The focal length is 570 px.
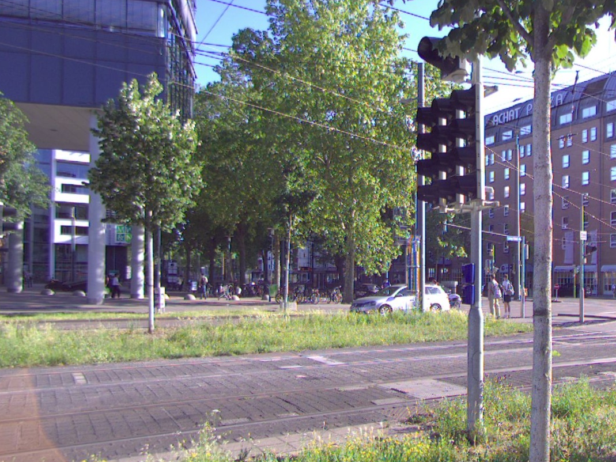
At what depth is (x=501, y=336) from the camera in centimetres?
1480

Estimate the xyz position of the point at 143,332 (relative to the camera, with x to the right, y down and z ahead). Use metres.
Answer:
(-3.95, 2.41, 14.66)

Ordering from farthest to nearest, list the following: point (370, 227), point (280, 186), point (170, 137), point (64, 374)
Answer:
point (370, 227) > point (280, 186) > point (170, 137) > point (64, 374)

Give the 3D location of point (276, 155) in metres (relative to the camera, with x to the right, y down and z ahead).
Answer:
(-1.68, -4.18, 34.21)

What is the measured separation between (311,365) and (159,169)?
795 centimetres

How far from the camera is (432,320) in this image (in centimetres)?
1802

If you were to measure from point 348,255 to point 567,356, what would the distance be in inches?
1093

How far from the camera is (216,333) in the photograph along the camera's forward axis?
47.2 ft

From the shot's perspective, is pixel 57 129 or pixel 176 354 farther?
pixel 57 129

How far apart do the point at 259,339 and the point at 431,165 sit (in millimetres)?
8644

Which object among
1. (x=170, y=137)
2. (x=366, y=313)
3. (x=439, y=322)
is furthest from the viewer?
(x=366, y=313)

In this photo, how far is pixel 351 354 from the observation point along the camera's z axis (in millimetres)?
11596

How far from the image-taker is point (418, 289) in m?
21.5

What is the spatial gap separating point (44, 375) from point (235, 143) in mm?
27653

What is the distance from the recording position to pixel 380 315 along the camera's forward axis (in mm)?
19329

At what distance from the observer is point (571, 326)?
1761cm

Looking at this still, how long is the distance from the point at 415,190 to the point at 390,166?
31.1m

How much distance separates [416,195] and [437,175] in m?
0.49

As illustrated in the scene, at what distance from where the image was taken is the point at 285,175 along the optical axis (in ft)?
91.2

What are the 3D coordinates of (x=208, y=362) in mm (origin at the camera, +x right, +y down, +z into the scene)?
(-1810, 2360, 10925)

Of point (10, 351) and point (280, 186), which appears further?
point (280, 186)

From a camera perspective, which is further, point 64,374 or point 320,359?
point 320,359

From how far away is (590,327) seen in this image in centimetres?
1743
